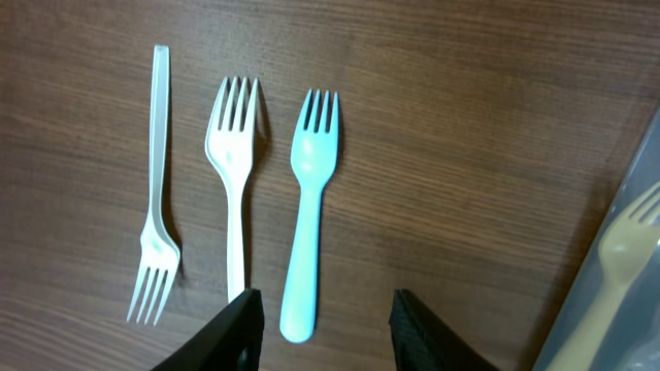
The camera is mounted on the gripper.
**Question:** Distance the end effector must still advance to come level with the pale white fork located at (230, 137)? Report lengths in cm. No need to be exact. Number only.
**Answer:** 11

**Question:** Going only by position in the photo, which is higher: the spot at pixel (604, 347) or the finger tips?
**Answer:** the finger tips

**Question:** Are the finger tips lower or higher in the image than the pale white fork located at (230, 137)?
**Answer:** lower

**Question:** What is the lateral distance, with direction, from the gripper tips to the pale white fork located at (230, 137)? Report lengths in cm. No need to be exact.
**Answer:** 5 left

